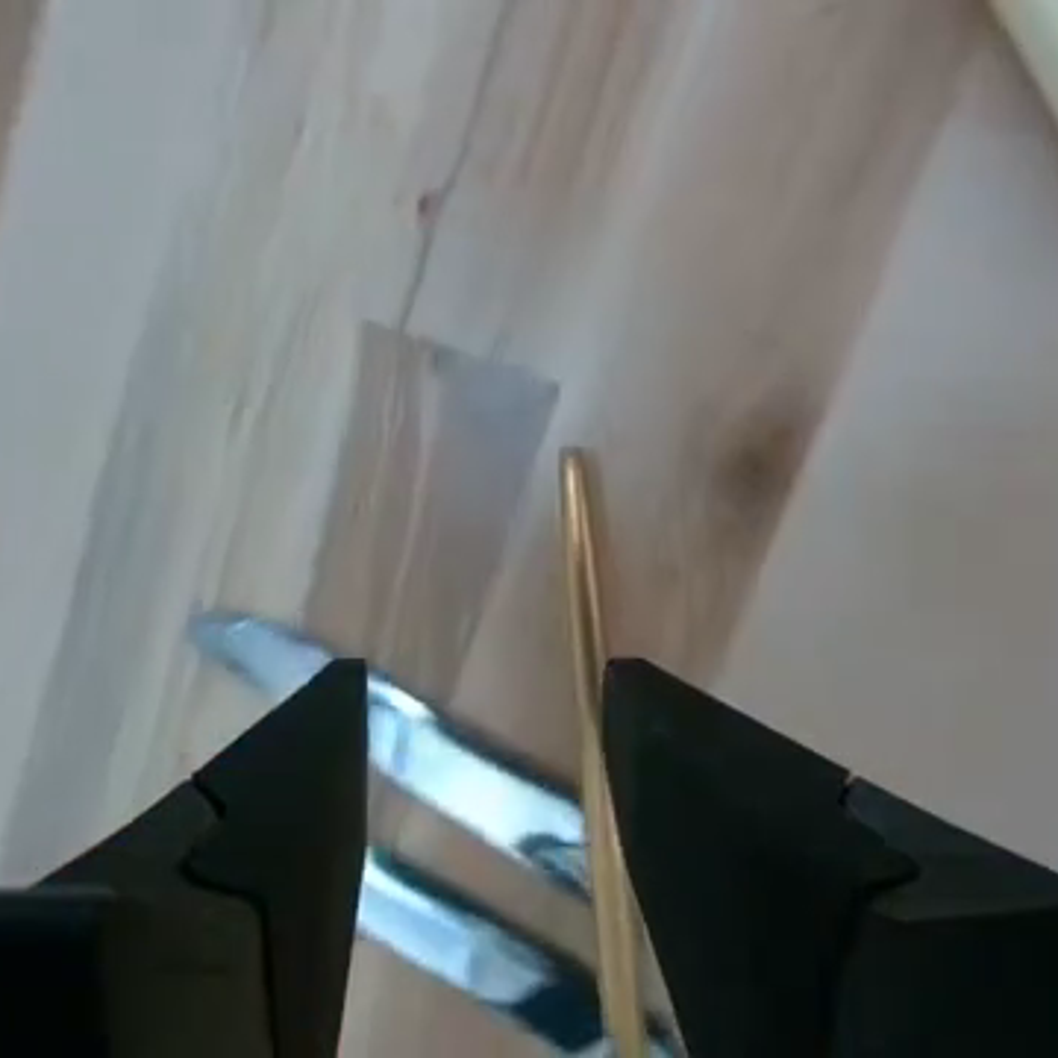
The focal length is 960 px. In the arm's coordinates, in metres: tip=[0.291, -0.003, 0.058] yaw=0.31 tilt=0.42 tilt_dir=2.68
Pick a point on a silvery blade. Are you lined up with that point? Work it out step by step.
Silvery blade: at (436, 756)
Going straight down, the gripper lands at: (572, 618)
Offset right in the image ~ -0.026 m
Offset up in the image ~ -0.028 m
Image right, in the arm's axes = (cos(yaw), sin(yaw)) = (cos(0.31), sin(0.31)) = (0.952, 0.305)
Image up, in the arm's axes = (-sin(yaw), cos(yaw)) = (-0.305, 0.952)
Move = offset right * image right + offset up * image up = -0.026 * (0.952, 0.305) + (-0.028) * (-0.305, 0.952) = (-0.016, -0.035) m
New position = tip + move = (0.291, -0.003) + (-0.016, -0.035) = (0.275, -0.038) m
Distance to move = sqrt((-0.016)**2 + (-0.035)**2) = 0.038 m
Lined up (within 0.02 m)? 0.038 >= 0.02, so no
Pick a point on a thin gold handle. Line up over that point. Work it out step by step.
Thin gold handle: at (583, 636)
Going straight down, the gripper lands at: (572, 618)
Offset right in the image ~ 0.002 m
Offset up in the image ~ -0.004 m
Image right, in the arm's axes = (cos(yaw), sin(yaw)) = (cos(0.31), sin(0.31)) = (0.952, 0.305)
Image up, in the arm's axes = (-sin(yaw), cos(yaw)) = (-0.305, 0.952)
Move = offset right * image right + offset up * image up = 0.002 * (0.952, 0.305) + (-0.004) * (-0.305, 0.952) = (0.003, -0.003) m
New position = tip + move = (0.291, -0.003) + (0.003, -0.003) = (0.294, -0.006) m
Distance to move = sqrt(0.003**2 + (-0.003)**2) = 0.004 m
Lined up to begin with (within 0.02 m)? 0.004 < 0.02, so yes
